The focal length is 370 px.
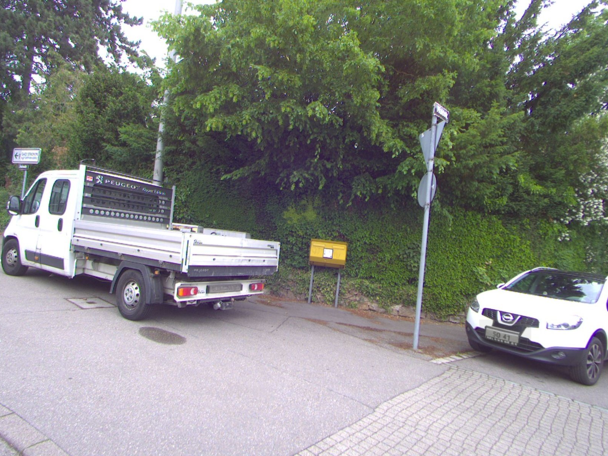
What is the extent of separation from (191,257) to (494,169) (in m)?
6.53

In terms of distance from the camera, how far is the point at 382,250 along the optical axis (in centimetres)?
895

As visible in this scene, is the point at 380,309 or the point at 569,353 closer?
the point at 569,353

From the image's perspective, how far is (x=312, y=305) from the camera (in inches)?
348

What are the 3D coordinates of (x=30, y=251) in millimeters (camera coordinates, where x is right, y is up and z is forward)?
(-5212, -429, 6958)

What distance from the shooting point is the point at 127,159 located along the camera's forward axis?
10283 mm

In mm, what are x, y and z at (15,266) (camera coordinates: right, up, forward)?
(-5746, -748, 7266)

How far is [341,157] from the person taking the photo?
26.9 feet

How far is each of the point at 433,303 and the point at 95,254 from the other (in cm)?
729

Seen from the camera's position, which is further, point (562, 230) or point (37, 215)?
point (562, 230)

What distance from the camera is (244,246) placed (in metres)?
5.66

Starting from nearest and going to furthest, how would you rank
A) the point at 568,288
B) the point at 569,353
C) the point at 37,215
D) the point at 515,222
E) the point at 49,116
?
the point at 569,353
the point at 37,215
the point at 568,288
the point at 515,222
the point at 49,116

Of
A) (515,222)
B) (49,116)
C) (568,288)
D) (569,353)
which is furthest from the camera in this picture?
(49,116)

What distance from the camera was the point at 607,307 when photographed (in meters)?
5.92

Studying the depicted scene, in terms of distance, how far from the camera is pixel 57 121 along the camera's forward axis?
14.1 meters

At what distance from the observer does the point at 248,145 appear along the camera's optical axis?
28.4 feet

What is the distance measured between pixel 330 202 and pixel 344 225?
63cm

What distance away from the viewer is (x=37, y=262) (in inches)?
264

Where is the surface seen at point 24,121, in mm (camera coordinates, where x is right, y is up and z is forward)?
(-10881, 3989, 14352)

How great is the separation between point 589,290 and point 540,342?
325 cm

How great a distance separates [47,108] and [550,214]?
1814 cm

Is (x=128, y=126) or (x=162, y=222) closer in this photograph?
(x=162, y=222)

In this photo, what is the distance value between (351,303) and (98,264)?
554cm
